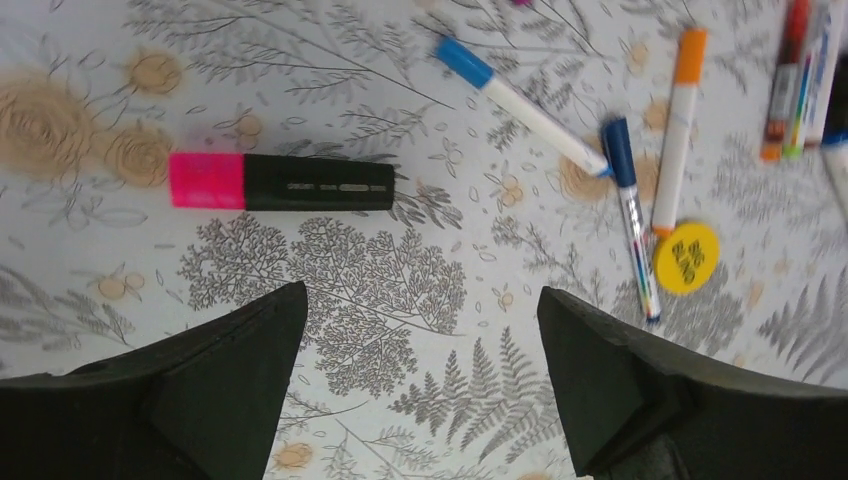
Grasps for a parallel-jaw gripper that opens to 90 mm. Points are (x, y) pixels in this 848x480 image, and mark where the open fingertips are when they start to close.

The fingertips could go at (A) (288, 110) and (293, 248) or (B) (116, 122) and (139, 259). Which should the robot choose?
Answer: A

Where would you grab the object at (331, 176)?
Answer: [[290, 132], [290, 228]]

